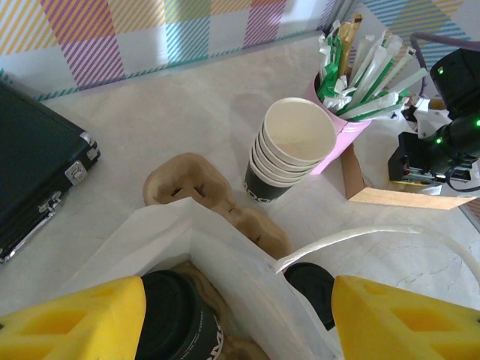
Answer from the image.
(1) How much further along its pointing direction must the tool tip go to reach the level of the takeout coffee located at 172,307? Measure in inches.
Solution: 4.6 inches forward.
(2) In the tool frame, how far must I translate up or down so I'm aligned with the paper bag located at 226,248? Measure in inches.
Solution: Move 3.0 inches down.
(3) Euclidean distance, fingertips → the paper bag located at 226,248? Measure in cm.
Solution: 14.1 centimeters in a straight line.
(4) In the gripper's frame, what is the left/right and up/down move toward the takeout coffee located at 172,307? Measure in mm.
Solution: Move 56 millimeters left and 143 millimeters down.
